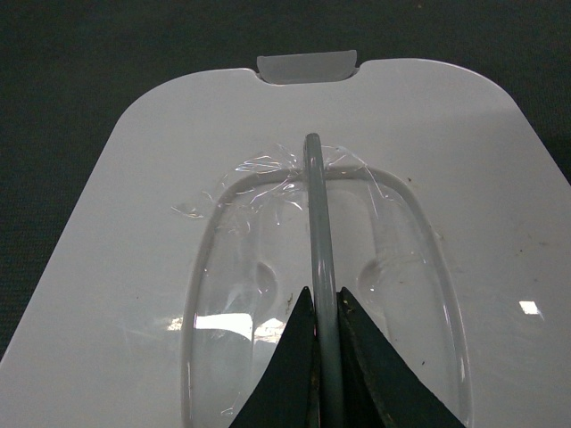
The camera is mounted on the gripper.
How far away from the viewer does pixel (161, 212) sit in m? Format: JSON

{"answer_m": 0.161}

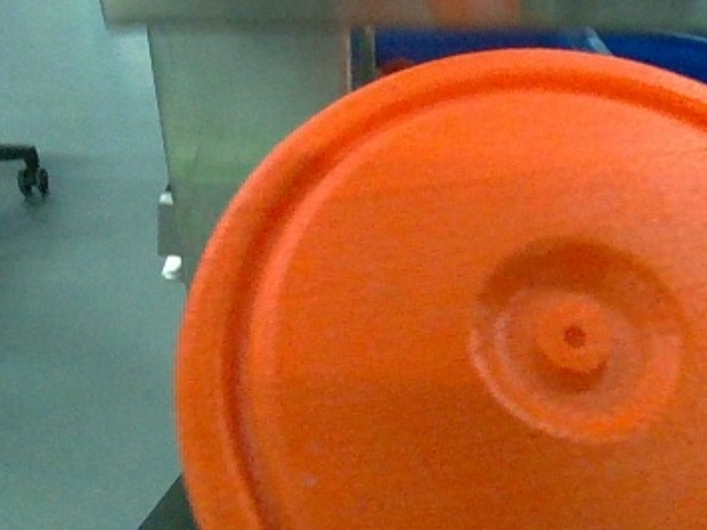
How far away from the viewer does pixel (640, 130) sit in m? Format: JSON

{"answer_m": 0.066}

